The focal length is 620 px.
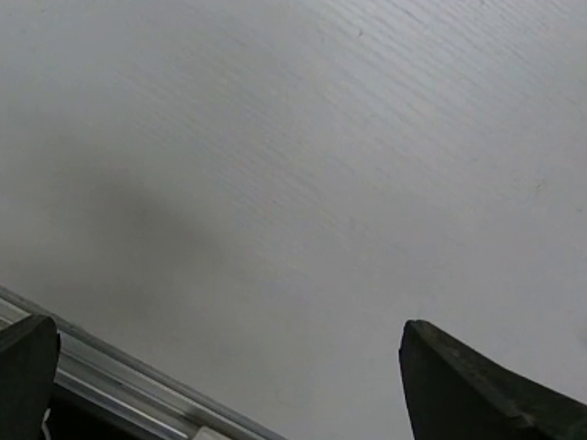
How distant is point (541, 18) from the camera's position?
30.3cm

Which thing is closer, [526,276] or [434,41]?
[434,41]

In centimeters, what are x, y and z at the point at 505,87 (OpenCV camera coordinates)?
(10.2, -6.3, 31.2)

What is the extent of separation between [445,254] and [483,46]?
0.345 ft

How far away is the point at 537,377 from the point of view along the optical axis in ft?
1.197

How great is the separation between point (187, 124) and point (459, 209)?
0.479ft

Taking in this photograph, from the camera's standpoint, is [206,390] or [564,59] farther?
[206,390]

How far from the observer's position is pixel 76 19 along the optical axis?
28.8 cm

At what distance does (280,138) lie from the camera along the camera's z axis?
1.023ft

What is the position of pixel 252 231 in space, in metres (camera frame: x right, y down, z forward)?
(-0.022, 0.006, 0.326)

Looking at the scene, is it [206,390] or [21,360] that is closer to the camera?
[21,360]

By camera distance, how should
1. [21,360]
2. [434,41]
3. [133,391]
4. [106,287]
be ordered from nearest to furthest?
[21,360] < [434,41] < [106,287] < [133,391]

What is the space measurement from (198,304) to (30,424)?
8.25 inches

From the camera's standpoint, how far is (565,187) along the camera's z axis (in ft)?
1.081

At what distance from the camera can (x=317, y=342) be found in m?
0.349

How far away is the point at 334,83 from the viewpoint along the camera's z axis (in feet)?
1.003

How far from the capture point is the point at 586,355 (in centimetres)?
36.2

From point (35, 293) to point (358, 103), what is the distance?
19.9cm

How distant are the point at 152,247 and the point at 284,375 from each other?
0.106 meters

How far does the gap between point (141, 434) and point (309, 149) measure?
196 mm

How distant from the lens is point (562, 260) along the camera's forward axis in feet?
1.122

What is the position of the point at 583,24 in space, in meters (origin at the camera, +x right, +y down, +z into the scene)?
(0.134, -0.091, 0.305)

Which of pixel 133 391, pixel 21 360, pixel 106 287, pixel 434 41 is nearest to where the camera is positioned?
pixel 21 360
